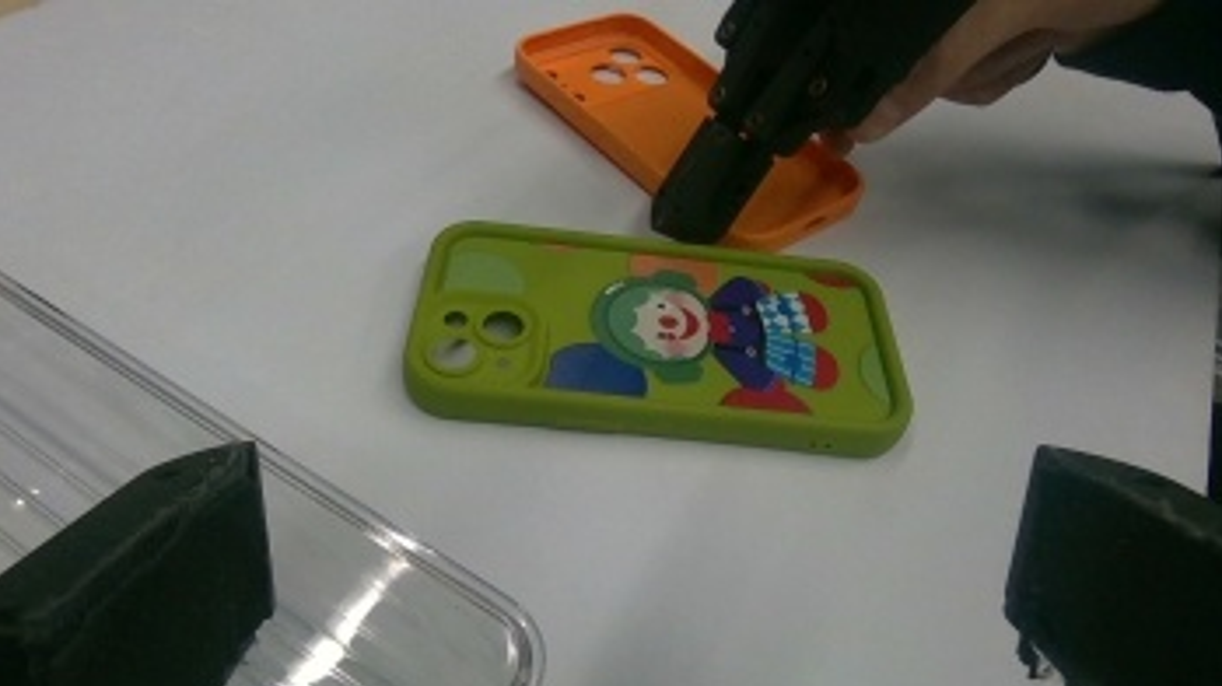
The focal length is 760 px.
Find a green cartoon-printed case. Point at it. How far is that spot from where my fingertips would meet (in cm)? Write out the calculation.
Where the fingertips would meet: pixel (639, 463), depth ≈ 11.2 cm
Green cartoon-printed case: pixel (582, 330), depth ≈ 23.3 cm
Ahead = object depth − fingertip depth = 23.3 − 11.2 = 12.1 cm
Right of the fingertips ≈ -0.6 cm
Down from the fingertips ≈ -3.3 cm
Total distance = √(ahead² + right² + down²) = √(12.1² + (-0.6)² + (-3.3)²) = 12.6 cm
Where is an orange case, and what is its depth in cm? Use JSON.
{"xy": [611, 68], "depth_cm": 34.7}
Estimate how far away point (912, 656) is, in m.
0.188
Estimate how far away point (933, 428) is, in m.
0.236
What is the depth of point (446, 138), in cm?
30.9
